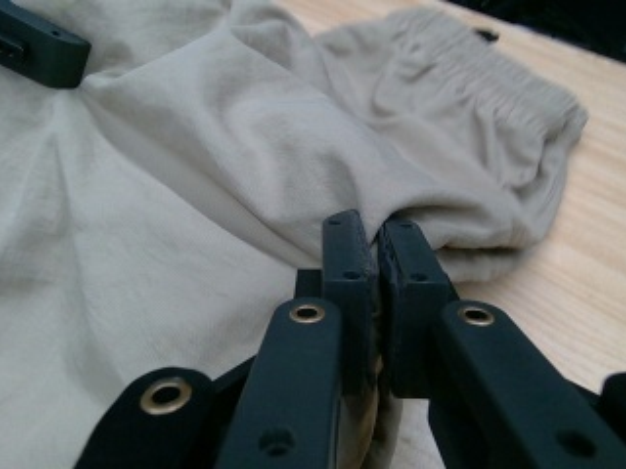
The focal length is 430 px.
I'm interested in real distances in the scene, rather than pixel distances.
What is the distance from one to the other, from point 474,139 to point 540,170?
47mm

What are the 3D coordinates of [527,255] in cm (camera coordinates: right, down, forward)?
(12.3, 1.2, 23.8)

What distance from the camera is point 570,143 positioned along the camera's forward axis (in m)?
0.293

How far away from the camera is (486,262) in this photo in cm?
20.8

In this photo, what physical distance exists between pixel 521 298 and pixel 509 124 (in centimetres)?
11.3

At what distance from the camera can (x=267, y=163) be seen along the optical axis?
0.379 ft

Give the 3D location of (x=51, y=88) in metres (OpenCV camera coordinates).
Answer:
(-0.103, -0.058, 0.172)

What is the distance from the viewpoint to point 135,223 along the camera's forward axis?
0.398 feet

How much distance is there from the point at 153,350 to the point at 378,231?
59 millimetres

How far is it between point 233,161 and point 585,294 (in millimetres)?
208

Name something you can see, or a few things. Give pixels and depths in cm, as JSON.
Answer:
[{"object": "shorts", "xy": [214, 137], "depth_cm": 12.1}]

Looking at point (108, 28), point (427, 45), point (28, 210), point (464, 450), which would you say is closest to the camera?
point (464, 450)

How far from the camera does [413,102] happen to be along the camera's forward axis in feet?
0.921

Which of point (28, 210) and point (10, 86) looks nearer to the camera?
point (28, 210)

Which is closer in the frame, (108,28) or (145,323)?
(145,323)

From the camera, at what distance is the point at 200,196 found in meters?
0.123

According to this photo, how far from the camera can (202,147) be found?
12.1 centimetres

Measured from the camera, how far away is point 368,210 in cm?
10.4
